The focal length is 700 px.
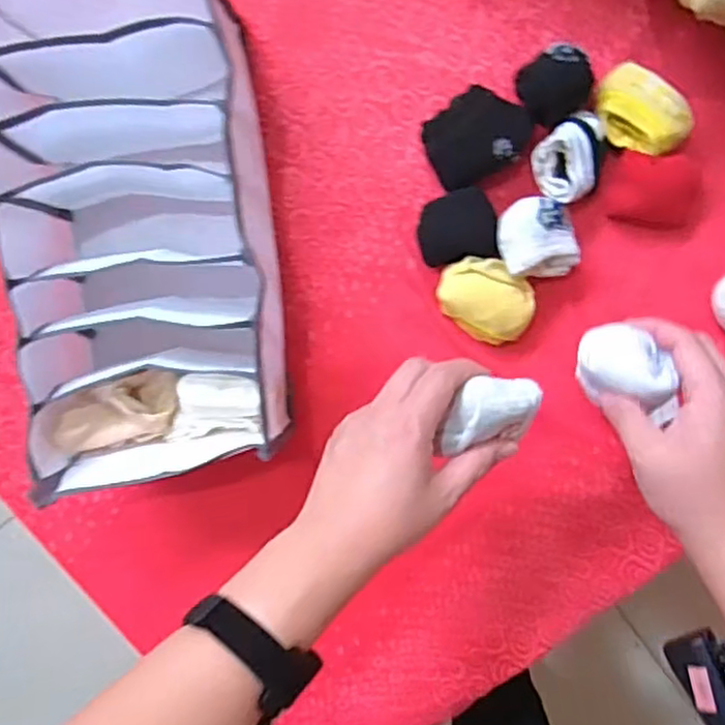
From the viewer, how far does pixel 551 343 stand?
62.2 cm

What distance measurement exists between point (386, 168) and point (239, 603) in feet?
1.26

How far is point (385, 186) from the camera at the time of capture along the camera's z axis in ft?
2.00

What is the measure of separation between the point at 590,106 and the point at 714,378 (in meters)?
0.27

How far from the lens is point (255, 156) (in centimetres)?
55.0

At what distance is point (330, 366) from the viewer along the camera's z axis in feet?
2.06

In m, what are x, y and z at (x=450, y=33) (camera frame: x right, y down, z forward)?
(0.076, -0.281, 0.599)

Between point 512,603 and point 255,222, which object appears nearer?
point 255,222

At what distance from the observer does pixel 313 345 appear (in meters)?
0.62

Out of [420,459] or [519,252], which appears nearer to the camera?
[420,459]

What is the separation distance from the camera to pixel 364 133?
60.9 centimetres

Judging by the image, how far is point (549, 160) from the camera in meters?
0.57

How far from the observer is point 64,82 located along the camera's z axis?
0.56 m

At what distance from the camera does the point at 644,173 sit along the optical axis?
57.2 cm

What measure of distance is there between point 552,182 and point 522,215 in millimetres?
44

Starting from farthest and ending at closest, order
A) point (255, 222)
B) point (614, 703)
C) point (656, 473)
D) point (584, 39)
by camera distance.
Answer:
point (614, 703) → point (584, 39) → point (255, 222) → point (656, 473)

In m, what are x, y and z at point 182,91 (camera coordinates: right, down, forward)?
(-0.151, -0.229, 0.608)

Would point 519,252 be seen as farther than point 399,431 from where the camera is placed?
Yes

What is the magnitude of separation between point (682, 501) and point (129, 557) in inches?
18.64

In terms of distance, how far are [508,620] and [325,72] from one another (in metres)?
0.51

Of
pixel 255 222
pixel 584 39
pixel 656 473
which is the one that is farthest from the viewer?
pixel 584 39

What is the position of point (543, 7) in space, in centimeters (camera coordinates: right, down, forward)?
(15.5, -30.2, 59.2)

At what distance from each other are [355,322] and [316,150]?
15.2cm
